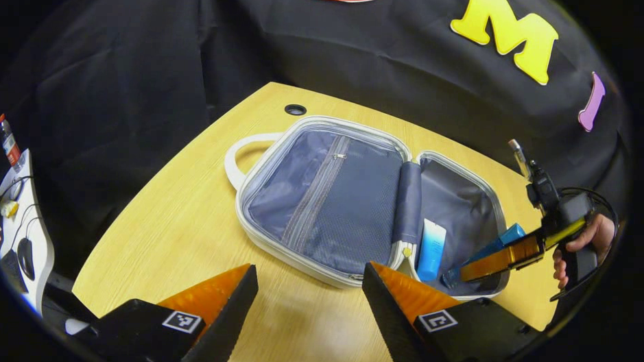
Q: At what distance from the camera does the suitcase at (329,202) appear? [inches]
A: 11.4in.
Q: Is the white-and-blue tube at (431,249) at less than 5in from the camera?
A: No.
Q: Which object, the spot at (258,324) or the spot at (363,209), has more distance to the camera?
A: The spot at (363,209).
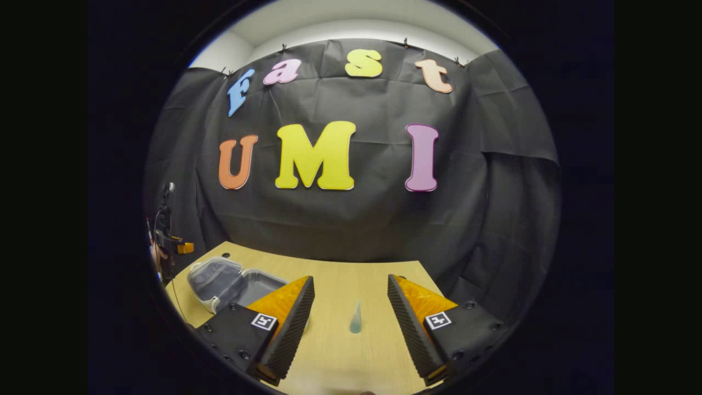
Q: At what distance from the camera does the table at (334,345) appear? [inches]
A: 14.6in.
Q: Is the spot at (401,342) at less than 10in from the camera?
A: No.
